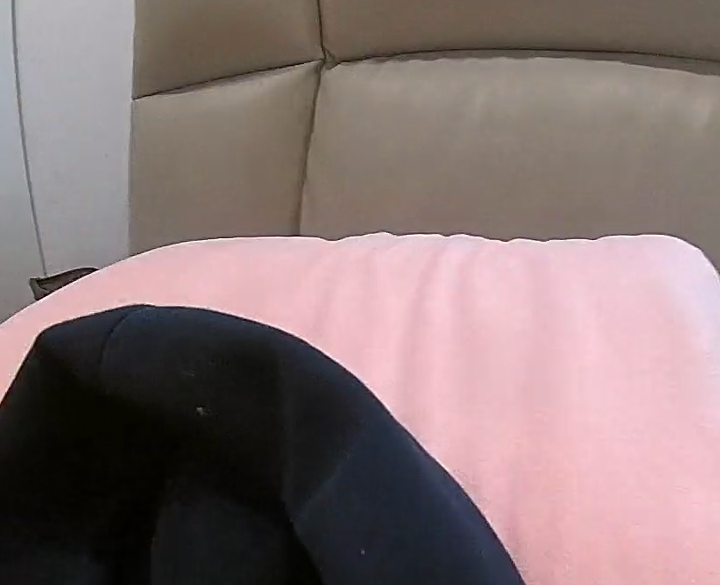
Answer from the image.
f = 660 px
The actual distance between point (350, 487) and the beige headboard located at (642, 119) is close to 24.8 in.
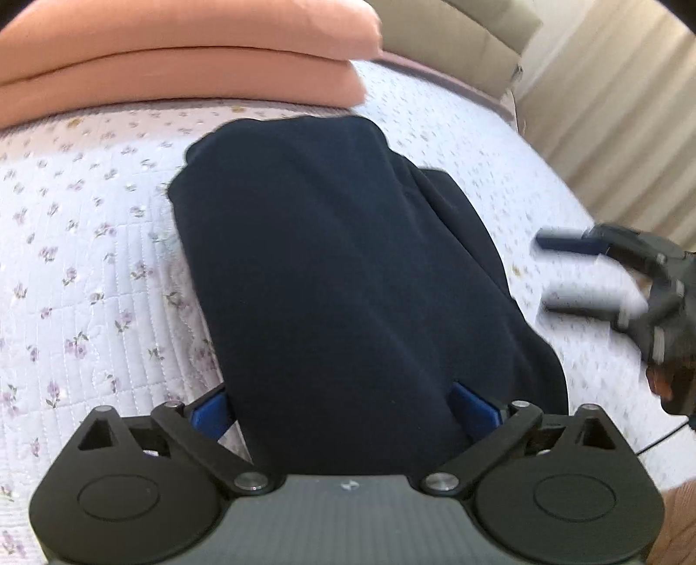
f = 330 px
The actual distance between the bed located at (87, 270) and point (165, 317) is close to 2.8 in.
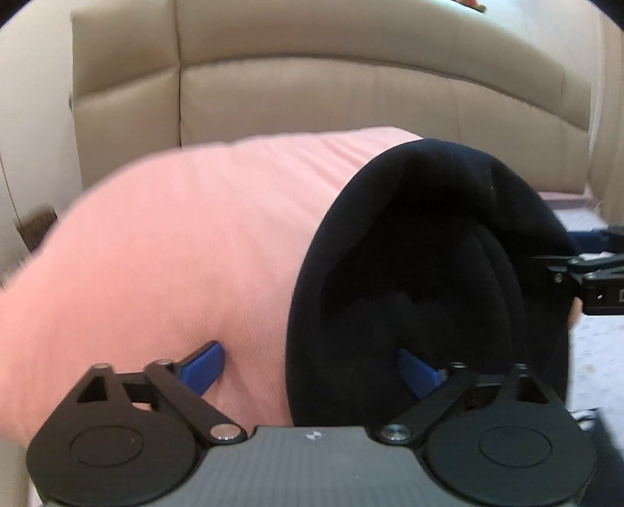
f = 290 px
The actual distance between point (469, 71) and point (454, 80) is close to 2.8 in.
